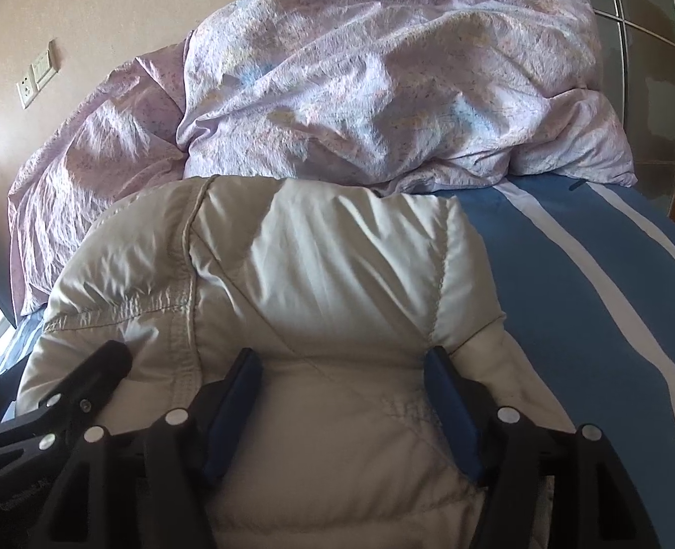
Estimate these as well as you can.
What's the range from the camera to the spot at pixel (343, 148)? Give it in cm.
29.0 cm
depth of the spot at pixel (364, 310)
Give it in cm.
11.1 cm
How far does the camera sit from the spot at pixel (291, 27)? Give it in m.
0.250 m
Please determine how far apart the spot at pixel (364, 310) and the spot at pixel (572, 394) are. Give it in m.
0.133 m
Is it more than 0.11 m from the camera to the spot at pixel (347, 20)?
yes
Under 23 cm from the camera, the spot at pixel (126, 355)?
yes
